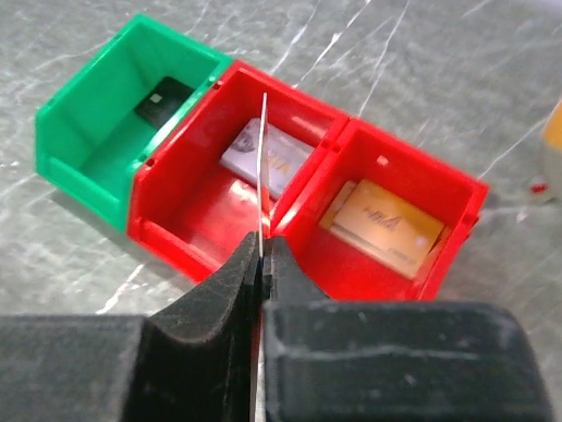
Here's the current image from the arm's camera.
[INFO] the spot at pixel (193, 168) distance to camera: 396mm.
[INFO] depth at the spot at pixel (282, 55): 480mm.
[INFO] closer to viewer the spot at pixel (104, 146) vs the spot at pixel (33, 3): The spot at pixel (104, 146).
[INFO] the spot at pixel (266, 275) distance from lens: 106mm.
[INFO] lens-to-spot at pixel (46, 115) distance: 375mm.
